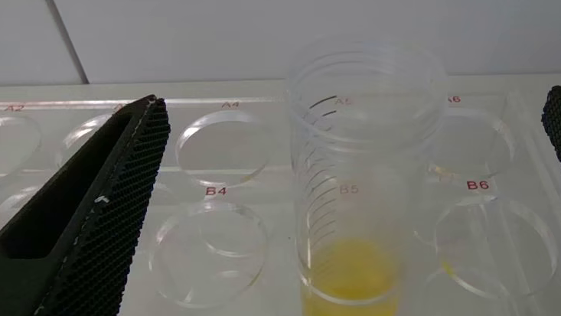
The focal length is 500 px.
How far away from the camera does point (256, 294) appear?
7.40 inches

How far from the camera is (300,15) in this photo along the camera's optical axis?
10.18 inches

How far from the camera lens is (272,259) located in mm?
198

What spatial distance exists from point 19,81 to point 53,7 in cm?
6.2

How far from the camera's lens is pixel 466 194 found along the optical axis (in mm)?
218

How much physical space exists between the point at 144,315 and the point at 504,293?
0.135 meters

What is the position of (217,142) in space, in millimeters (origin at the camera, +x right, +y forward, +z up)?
(-31, 254, 8)

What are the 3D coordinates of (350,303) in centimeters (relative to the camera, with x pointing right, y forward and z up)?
(1.9, 13.3, -3.8)

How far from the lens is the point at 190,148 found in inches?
9.89

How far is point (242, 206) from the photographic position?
0.218m

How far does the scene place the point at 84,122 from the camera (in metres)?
0.271

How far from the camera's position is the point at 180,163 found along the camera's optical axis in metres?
0.244

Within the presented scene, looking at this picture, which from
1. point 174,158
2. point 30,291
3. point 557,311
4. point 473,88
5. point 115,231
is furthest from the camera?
point 473,88

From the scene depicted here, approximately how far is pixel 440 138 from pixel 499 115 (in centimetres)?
3.8

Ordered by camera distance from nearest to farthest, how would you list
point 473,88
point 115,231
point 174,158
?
point 115,231 < point 174,158 < point 473,88

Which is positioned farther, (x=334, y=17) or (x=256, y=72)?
(x=256, y=72)

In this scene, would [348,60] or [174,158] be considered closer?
[174,158]

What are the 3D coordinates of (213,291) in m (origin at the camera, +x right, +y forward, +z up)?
(-0.024, 0.190, -0.049)

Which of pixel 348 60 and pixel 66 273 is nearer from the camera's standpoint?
pixel 66 273

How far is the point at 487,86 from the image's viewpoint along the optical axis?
0.892 ft

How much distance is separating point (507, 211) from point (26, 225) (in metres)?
0.191

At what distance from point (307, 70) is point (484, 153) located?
0.104 meters

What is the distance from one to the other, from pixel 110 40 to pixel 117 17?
0.61 inches
